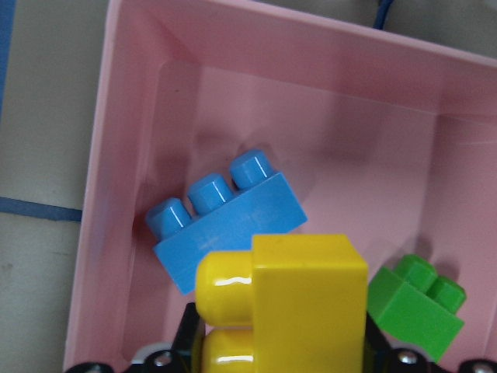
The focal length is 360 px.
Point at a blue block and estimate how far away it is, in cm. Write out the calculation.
Location: (265, 206)
Edge pixels: (158, 258), (286, 180)
Size in pixels = sqrt((286 - 158)^2 + (258 - 180)^2) = 150 px
Physical size: about 9.5 cm
Depth = focal length * physical size / size in pixels = 360 * 9.5 / 150 = 22.8 cm
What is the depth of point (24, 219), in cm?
25.3
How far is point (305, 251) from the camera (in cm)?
13.0
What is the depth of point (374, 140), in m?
0.276
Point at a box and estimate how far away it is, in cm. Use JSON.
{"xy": [375, 120], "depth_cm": 27.3}
